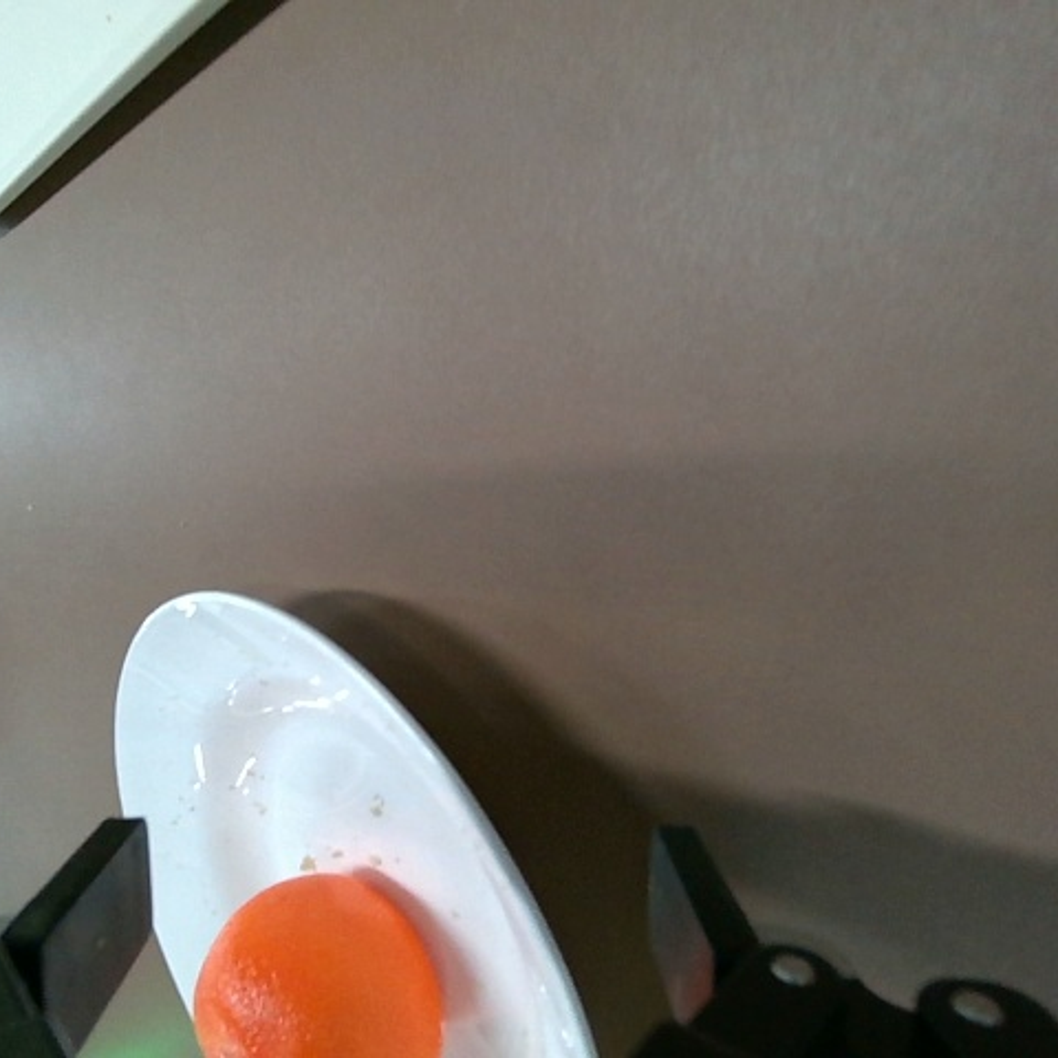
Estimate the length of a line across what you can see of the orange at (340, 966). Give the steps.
Physical size ≈ 6.7 cm
Edge pixels: (203, 966), (437, 966)
Size in pixels = 437 - 203 = 234 px
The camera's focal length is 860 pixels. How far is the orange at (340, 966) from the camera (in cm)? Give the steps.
Distance = focal length · physical size / size in pixels = 860 · 6.7 / 234 = 24.6 cm
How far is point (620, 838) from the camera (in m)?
0.200
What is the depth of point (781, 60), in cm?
13.9
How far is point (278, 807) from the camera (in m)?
0.297
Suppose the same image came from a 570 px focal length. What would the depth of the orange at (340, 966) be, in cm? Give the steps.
Distance = focal length · physical size / size in pixels = 570 · 6.7 / 234 = 16.3 cm
